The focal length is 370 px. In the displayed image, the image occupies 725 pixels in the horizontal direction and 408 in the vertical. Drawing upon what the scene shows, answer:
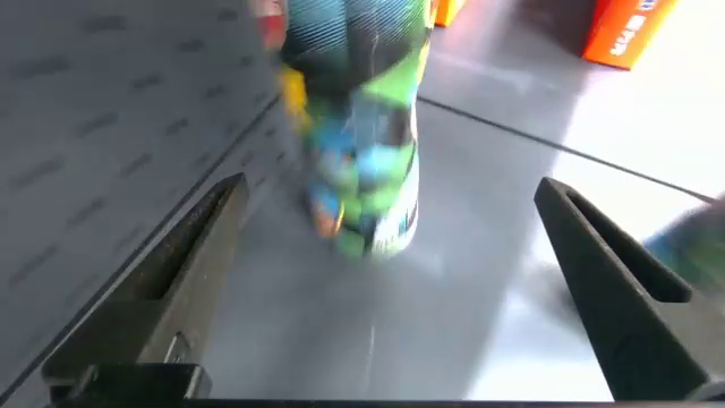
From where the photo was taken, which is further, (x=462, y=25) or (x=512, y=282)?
(x=462, y=25)

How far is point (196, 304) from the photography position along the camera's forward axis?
8.7cm

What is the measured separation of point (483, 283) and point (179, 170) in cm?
17.6

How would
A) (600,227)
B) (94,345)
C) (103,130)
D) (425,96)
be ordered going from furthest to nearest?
(425,96) > (103,130) > (600,227) > (94,345)

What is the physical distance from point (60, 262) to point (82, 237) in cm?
1.2

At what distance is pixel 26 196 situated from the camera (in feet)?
0.42

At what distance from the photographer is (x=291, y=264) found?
0.23m

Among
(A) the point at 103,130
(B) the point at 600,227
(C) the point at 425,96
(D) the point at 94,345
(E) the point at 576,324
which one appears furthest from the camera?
(C) the point at 425,96

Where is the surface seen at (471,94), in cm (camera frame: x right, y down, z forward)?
(8.8, -9.4, 31.0)

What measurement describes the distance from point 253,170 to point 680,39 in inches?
15.84

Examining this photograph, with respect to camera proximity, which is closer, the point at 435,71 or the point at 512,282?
the point at 512,282

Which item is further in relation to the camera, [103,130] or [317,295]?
[317,295]

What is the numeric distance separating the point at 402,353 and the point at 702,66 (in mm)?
360

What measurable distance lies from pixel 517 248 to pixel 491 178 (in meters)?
0.06

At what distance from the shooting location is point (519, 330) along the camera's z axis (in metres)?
0.20

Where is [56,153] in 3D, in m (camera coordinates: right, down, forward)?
(-0.110, -0.020, 0.132)

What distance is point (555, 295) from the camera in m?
0.21

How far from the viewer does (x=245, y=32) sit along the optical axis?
19.3 cm

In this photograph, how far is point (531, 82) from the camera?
0.32m

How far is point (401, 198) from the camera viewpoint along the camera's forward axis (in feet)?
0.59

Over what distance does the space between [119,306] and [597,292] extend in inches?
4.20

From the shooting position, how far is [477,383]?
0.621 ft

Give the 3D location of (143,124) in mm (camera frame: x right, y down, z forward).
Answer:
(-95, -36, 159)
